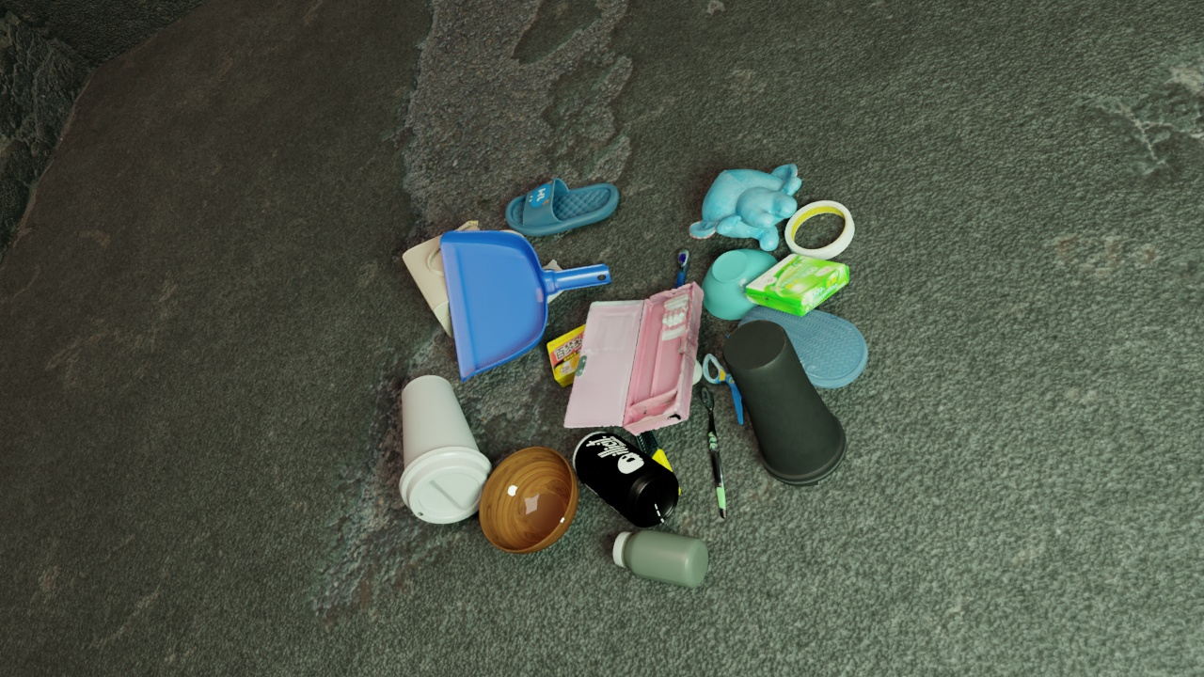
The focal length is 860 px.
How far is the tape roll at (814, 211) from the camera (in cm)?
121.7
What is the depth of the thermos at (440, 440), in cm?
128.2
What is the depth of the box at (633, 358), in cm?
119.1
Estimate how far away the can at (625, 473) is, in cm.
110.7
